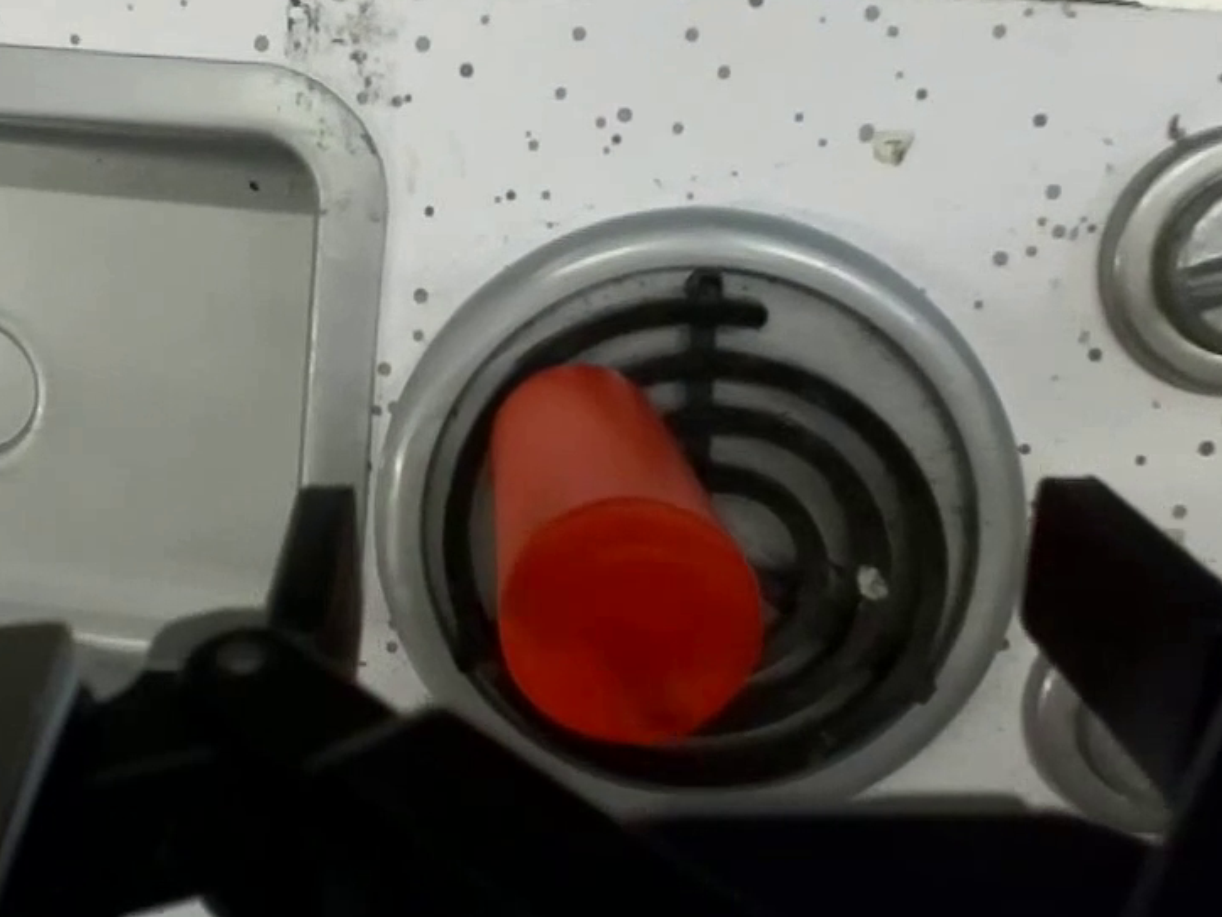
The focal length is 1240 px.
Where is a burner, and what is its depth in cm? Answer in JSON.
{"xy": [799, 363], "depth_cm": 25.0}
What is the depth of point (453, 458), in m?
0.261
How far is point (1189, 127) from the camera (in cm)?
24.3
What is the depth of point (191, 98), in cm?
26.3
